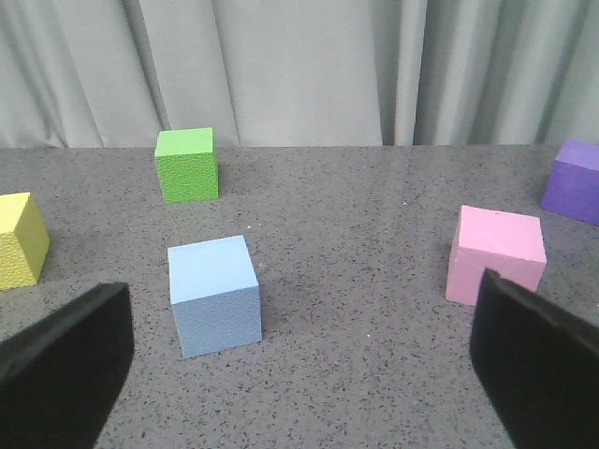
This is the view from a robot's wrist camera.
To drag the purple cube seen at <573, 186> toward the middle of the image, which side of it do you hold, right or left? left
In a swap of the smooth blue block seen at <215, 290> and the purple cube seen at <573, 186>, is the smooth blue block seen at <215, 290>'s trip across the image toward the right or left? right
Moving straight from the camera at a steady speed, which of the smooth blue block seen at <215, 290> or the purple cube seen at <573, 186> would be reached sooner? the smooth blue block
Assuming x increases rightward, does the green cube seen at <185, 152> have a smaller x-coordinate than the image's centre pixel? yes
